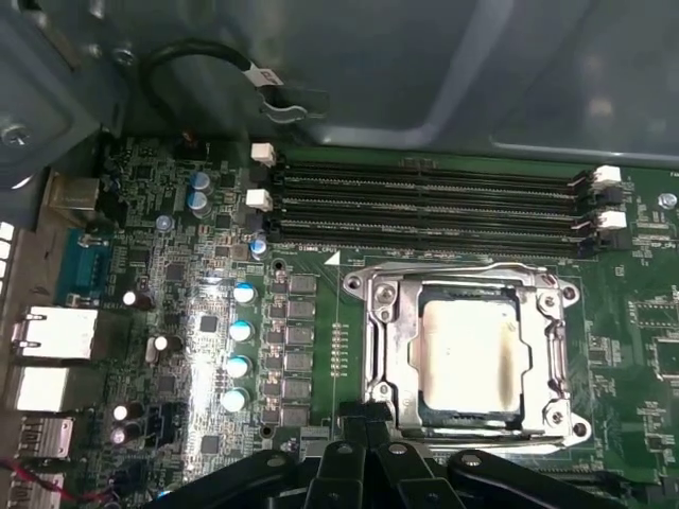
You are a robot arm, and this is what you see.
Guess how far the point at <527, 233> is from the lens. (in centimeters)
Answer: It's roughly 18.8 cm from the lens.
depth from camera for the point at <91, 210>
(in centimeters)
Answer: I'd say 15.6 cm.
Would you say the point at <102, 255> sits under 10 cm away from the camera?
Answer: no
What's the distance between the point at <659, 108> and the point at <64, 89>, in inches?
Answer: Just about 8.1 in.
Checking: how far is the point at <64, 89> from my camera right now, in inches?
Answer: The depth is 4.7 in.
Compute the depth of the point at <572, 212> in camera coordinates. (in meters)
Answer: The camera is 0.188 m from the point at <572, 212>.
